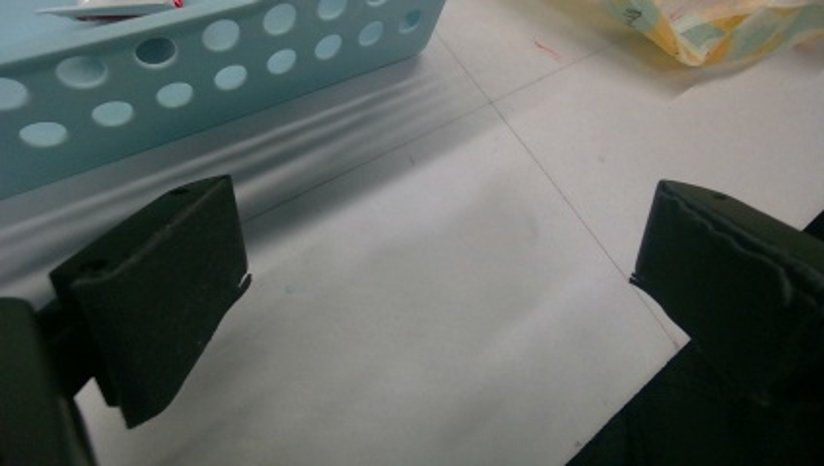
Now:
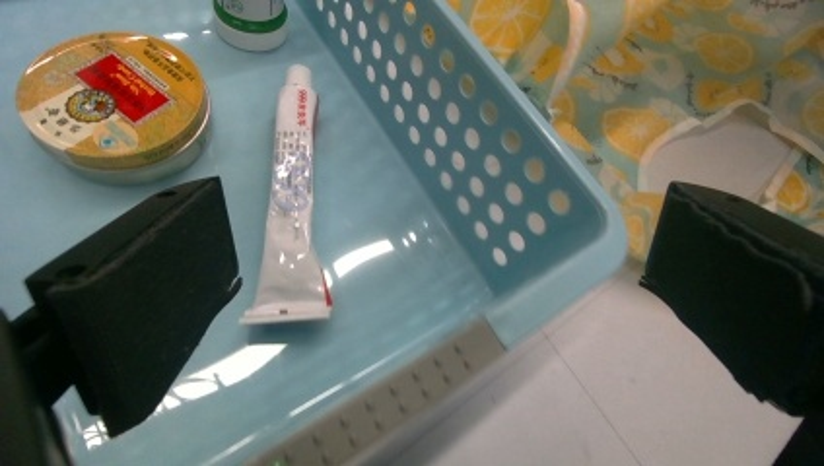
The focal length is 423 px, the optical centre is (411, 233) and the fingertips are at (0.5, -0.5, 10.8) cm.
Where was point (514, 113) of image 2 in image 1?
out of view
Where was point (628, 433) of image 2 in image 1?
[590, 214]
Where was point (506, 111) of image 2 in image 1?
out of view
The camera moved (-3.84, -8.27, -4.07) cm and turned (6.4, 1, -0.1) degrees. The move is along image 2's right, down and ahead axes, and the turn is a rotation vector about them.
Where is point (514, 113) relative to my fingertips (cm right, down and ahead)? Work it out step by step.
Match in image 1: out of view, so can't triangulate
Depth ≈ 15.6 cm
Right of the camera = (x - centre x) × depth / focal length = (514 - 411) × 15.6 / 423 = 3.8 cm
Down from the camera = (y - centre y) × depth / focal length = (113 - 233) × 15.6 / 423 = -4.4 cm
Offset = (right, down, depth) - fingertips = (3.8, -4.4, 15.6) - (0.5, -0.5, 10.8) = (3.3, -3.9, 4.8) cm
Is that point where the fingertips would close? no
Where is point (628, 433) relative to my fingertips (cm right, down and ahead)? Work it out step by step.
Match in image 1: (590, 214)
Lens distortion: small
With the camera's turn undone = (590, 214) rotated by (-6.4, -1, 0.1) degrees = (582, 262)
Shift in y = 262 - 433 = -171 px
Pixels from centre = 262 - 233 = 29 px
Depth = (focal length × move down - pixels from centre × move ahead) / shift = (423 × (-8.27) - 29 × (-4.07)) / (-171) = (-3498.21 - (-118.03)) / (-171) = -3380.18 / (-171) = 19.8 cm
Right of the camera ≈ 10.3 cm
Down from the camera ≈ 9.5 cm
Offset = (right, down, depth) - fingertips = (10.3, 9.5, 19.8) - (0.5, -0.5, 10.8) = (9.8, 10.0, 9.0) cm
Is that point where the fingertips would close? no
